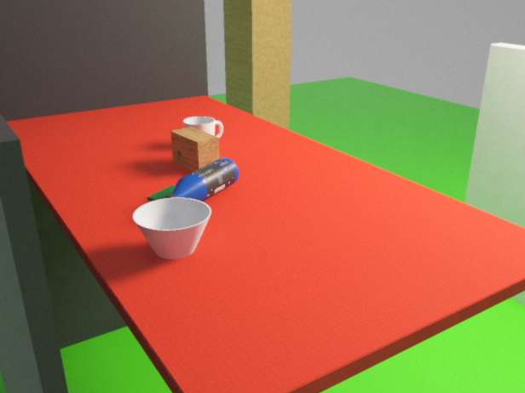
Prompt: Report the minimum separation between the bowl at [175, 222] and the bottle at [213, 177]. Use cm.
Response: 7

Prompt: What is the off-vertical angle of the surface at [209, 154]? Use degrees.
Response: 0

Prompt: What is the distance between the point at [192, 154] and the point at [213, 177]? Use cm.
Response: 19

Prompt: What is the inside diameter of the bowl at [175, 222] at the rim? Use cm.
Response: 13

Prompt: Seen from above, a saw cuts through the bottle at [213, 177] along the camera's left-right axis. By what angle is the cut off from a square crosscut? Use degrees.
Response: 30

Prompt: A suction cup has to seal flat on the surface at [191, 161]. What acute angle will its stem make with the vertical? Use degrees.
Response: 90

